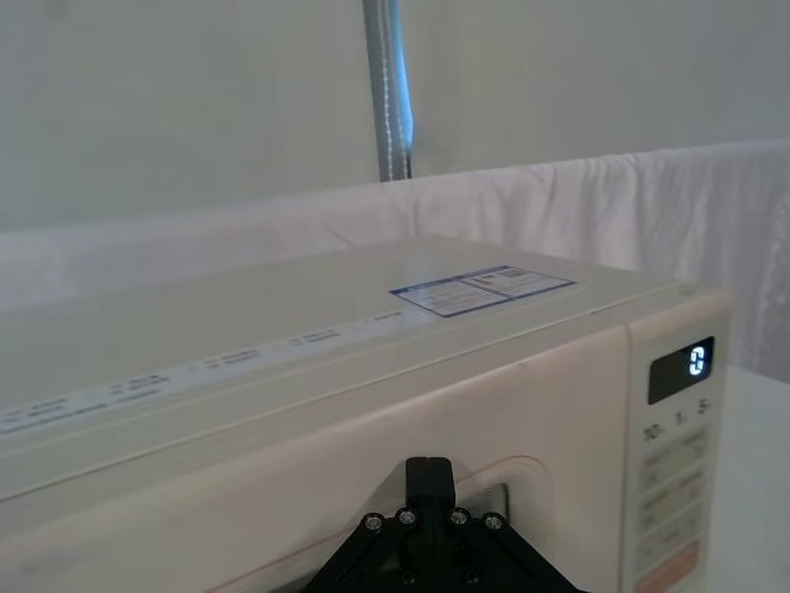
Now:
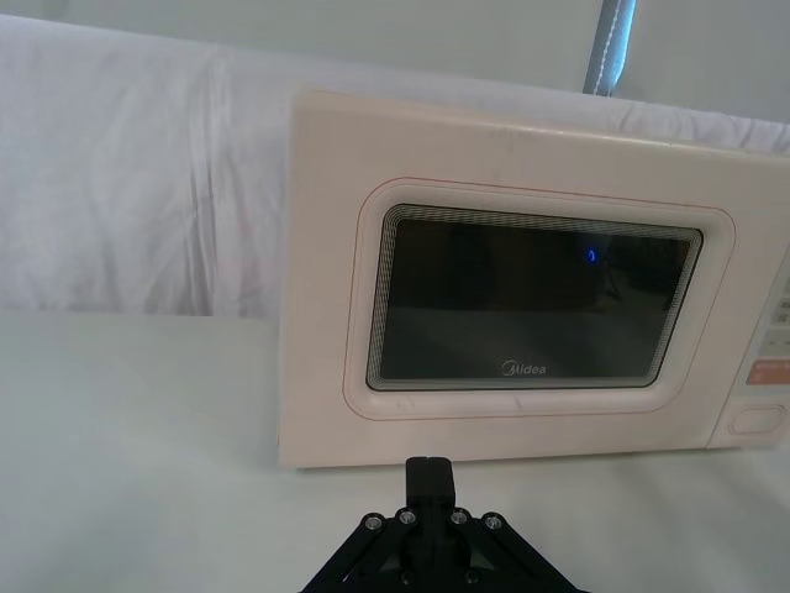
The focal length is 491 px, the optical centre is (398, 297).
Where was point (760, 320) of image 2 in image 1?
[625, 537]
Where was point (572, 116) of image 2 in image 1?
[352, 219]
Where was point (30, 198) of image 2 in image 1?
out of view
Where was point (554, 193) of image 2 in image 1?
out of view
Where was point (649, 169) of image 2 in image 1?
[372, 468]
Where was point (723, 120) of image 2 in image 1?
[524, 174]
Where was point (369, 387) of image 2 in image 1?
out of view
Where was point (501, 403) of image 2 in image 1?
out of view
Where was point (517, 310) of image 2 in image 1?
out of view
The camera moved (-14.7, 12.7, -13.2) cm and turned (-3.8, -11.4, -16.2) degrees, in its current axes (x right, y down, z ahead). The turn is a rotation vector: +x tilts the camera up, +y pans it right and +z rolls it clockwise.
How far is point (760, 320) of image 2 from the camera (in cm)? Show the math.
In image 1: (625, 537)
Lens distortion: small
With the camera's turn undone = (625, 537) rotated by (3.8, 11.4, 16.2) degrees = (663, 591)
Shift in y = 591 − 320 = 271 px
Pixels from centre = 591 − 297 = 294 px
Depth = (focal length × move down − pixels from centre × move ahead) ÷ shift = (491 × 12.7 − 294 × (-13.2)) ÷ 271 = (6235.7 − (-3880.8)) ÷ 271 = 10116.5 ÷ 271 = 37.3 cm
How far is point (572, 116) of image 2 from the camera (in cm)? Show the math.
In image 1: (352, 219)
Lens distortion: small
With the camera's turn undone = (352, 219) rotated by (3.8, 11.4, 16.2) degrees = (478, 189)
Shift in x = 478 − 572 = -94 px
Pixels from centre = 478 − 398 = 80 px
Depth = (focal length × move right − pixels from centre × move ahead) ÷ shift = (491 × (-14.7) − 80 × (-13.2)) ÷ (-94) = (-7217.7 − (-1056)) ÷ (-94) = -6161.7 ÷ (-94) = 65.5 cm
